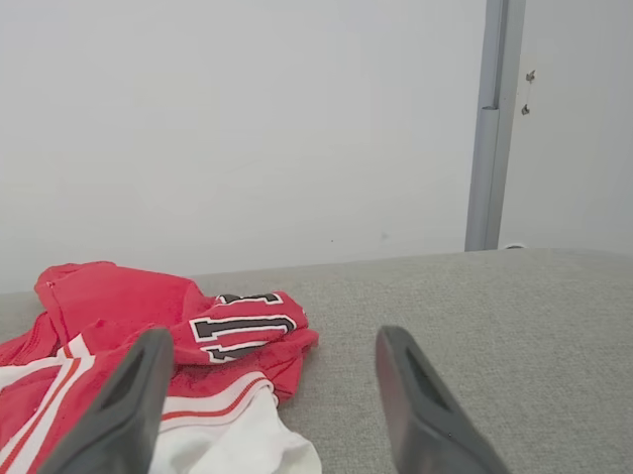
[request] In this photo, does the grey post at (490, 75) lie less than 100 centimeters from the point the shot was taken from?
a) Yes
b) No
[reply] a) Yes
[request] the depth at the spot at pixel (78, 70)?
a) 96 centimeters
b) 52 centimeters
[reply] b) 52 centimeters
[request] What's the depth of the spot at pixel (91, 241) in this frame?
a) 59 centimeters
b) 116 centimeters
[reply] a) 59 centimeters
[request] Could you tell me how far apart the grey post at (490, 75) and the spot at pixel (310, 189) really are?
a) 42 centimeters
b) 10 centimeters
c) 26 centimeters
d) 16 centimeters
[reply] c) 26 centimeters
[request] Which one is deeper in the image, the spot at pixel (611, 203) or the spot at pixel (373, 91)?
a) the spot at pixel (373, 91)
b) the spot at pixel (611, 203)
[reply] b) the spot at pixel (611, 203)
